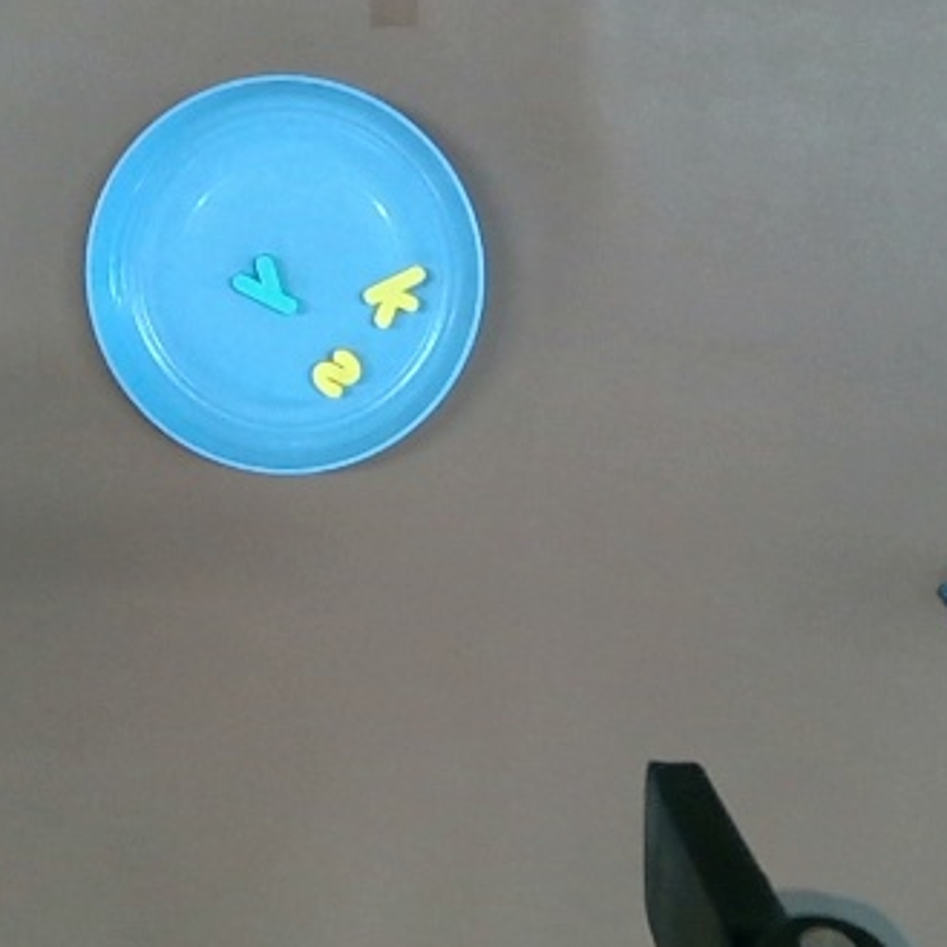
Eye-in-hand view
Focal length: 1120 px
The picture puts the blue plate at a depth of 564 mm.
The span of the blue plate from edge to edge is 198 mm.
